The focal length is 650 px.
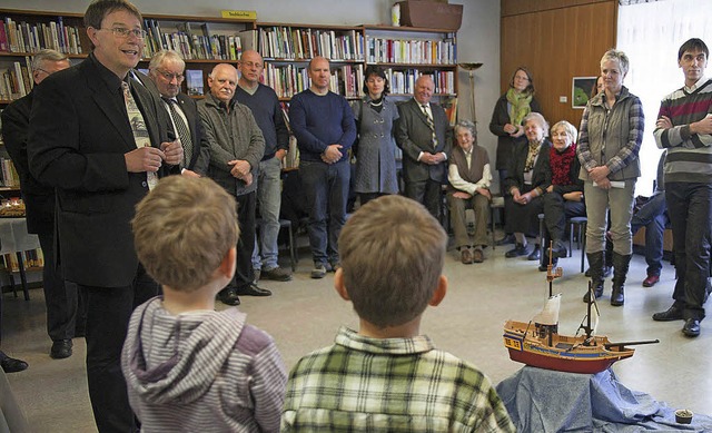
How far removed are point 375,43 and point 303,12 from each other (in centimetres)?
77

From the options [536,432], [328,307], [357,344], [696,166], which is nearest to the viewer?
[357,344]

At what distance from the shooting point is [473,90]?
7215 millimetres

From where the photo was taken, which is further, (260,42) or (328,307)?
(260,42)

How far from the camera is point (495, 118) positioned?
677 cm

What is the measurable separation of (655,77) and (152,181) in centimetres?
503

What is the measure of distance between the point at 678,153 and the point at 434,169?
2.40 meters

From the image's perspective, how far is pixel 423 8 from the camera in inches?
261

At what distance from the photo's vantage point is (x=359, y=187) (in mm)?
5680

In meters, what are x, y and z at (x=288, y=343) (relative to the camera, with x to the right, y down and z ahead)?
(-0.39, 0.74, 3.81)

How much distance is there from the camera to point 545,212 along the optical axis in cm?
535

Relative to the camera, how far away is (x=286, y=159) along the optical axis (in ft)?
20.0

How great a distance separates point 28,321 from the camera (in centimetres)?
447

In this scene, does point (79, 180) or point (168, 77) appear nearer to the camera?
point (79, 180)

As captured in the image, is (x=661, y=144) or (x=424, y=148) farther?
(x=424, y=148)

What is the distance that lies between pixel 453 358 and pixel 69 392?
107 inches

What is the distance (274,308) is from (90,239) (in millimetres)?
2414

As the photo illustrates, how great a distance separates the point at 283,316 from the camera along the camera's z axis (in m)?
4.32

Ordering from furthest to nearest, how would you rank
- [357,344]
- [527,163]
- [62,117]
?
[527,163] → [62,117] → [357,344]

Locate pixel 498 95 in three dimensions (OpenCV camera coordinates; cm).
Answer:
(162, -138, 741)

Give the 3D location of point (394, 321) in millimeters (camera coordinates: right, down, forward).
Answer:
(68, 186, 1159)

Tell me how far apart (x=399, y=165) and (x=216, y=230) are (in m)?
5.56

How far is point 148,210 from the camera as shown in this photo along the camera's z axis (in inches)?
52.3
